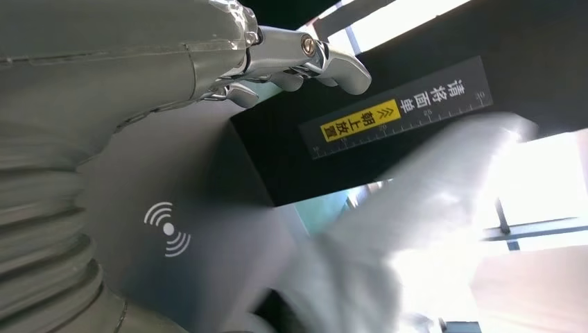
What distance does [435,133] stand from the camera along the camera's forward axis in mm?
308
